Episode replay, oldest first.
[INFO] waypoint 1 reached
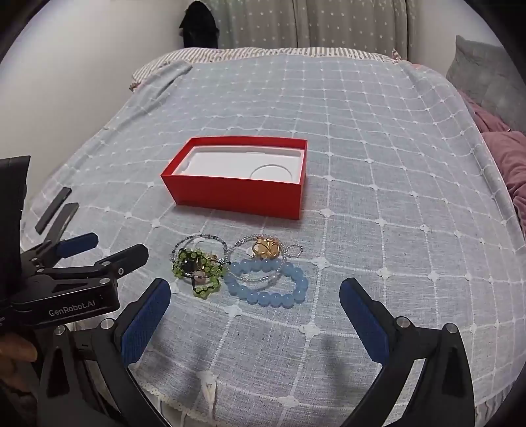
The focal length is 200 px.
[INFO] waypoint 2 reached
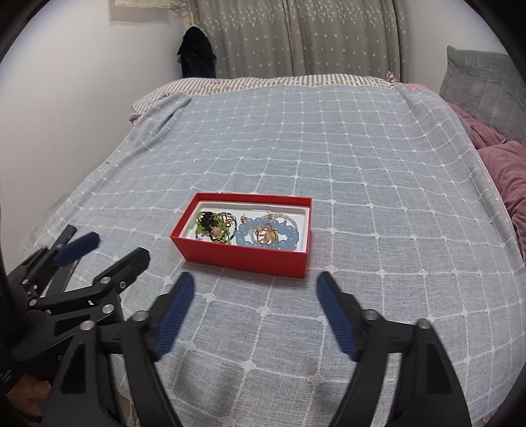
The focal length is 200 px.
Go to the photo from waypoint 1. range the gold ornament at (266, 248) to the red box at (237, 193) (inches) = 2.8
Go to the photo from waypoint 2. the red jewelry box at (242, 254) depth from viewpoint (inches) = 9.4
